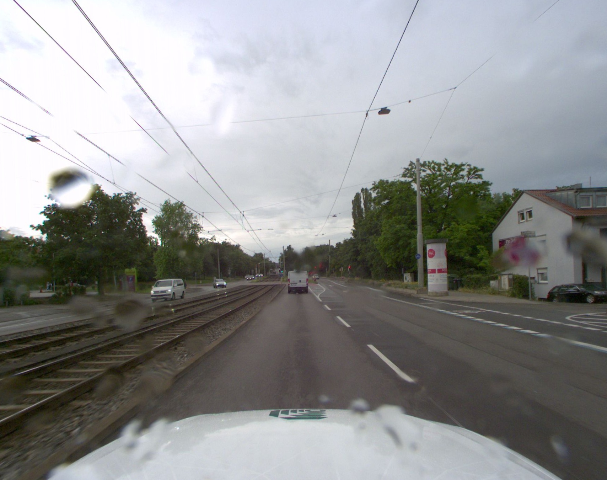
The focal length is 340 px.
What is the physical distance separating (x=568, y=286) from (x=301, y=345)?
25.4 meters

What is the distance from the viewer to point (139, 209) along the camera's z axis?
119 ft

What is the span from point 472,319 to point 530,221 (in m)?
23.2

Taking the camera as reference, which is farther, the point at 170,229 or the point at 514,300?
the point at 170,229

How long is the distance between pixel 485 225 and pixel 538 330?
3277cm

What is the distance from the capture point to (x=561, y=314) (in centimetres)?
1378

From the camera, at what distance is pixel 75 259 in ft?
102

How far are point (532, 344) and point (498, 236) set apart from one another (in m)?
31.1

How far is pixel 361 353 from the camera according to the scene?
7.06 meters

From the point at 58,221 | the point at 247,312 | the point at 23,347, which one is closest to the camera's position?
the point at 23,347

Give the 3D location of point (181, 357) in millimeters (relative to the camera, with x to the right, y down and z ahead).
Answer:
(-2548, 2392, 6811)

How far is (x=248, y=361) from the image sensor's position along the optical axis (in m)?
6.58

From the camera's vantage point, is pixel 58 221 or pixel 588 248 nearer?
pixel 588 248

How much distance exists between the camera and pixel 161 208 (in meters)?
64.1

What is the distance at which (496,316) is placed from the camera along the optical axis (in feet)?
43.5

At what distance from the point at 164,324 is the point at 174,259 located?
5293 centimetres

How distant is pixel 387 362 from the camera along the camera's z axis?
250 inches

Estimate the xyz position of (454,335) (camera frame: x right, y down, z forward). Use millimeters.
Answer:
(4023, 2560, 9174)

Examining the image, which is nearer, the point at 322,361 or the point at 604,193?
the point at 322,361

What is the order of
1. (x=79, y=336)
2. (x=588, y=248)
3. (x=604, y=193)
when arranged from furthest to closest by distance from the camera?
(x=604, y=193), (x=588, y=248), (x=79, y=336)

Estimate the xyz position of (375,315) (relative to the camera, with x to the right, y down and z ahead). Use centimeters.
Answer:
(299, 316, 1430)

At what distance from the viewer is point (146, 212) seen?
120ft

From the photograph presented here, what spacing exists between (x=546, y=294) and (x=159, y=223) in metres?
57.7
